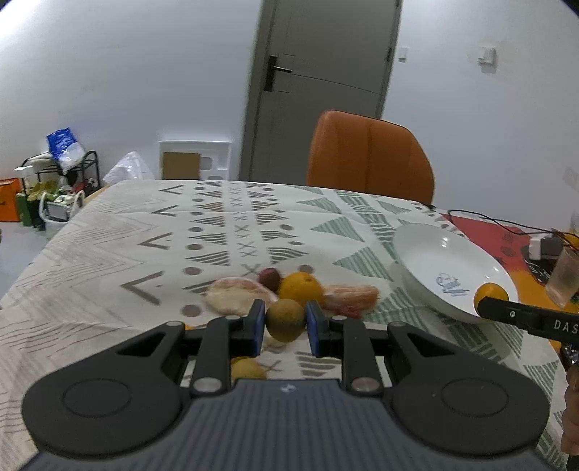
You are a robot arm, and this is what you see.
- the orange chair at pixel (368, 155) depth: 32 in
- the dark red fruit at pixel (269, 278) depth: 10 in
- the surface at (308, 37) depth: 51 in
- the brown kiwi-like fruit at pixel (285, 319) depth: 5 in
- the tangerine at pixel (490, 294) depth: 7 in
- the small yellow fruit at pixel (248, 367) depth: 7 in
